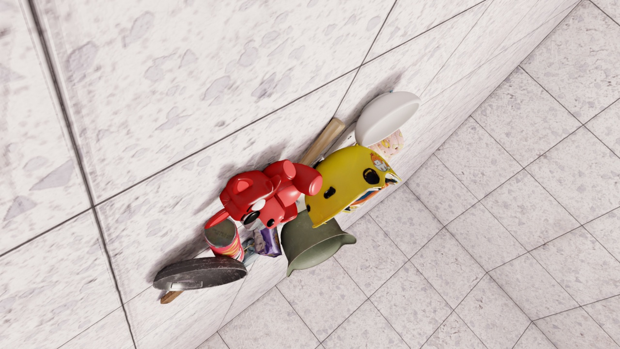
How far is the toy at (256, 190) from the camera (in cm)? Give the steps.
Edge pixels: (206, 223), (321, 185)
Actual span ≈ 23.1 cm
Span in the image = √((321 − 206)² + (223 − 185)²) = 121 px
Focal length ≈ 440 px
Depth = focal length × actual span / span in the image = 440 × 23.1 / 121 = 84.0 cm
